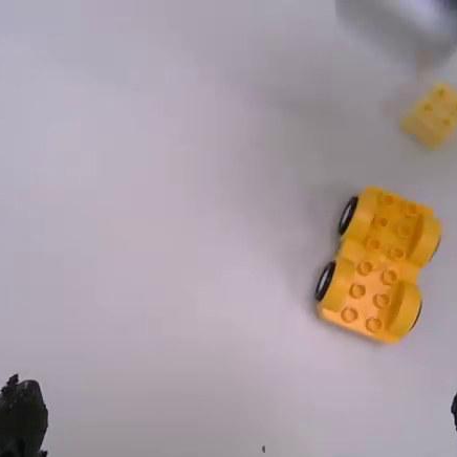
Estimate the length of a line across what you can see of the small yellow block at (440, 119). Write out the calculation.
Physical span ≈ 3.3 cm
Edge pixels: (418, 100), (454, 131)
Span in pixels = √((454 − 418)² + (131 − 100)²) = 48 px
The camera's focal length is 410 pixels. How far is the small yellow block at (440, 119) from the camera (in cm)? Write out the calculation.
Depth = focal length × physical span / span in pixels = 410 × 3.3 / 48 = 28.2 cm
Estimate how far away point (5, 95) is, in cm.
30.2
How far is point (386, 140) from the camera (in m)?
0.302
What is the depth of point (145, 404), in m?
0.255
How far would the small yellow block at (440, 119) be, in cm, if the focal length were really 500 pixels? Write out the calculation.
Depth = focal length × physical span / span in pixels = 500 × 3.3 / 48 = 34.4 cm
